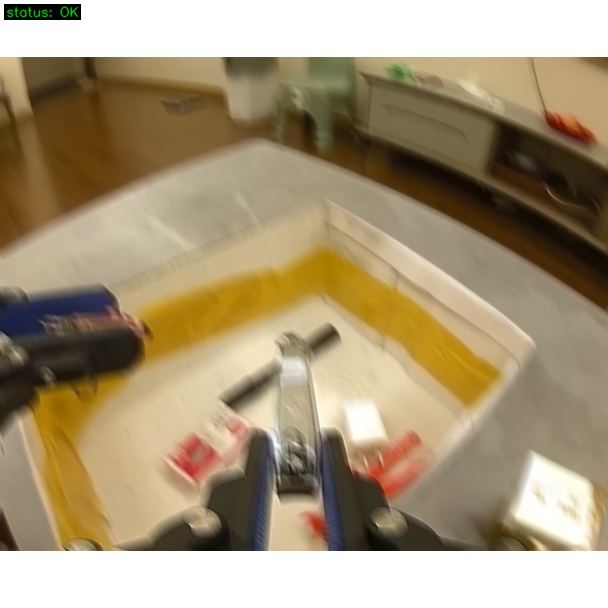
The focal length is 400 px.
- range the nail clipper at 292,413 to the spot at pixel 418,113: 169 cm
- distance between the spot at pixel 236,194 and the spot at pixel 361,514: 62 cm
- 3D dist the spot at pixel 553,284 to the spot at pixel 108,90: 486 cm
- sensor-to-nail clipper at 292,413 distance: 13 cm
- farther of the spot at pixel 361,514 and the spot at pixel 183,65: the spot at pixel 183,65
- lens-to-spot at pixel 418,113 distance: 150 cm
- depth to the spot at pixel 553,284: 49 cm
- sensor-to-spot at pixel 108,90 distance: 377 cm
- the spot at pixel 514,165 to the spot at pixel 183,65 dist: 286 cm
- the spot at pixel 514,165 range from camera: 141 cm
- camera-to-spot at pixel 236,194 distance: 64 cm
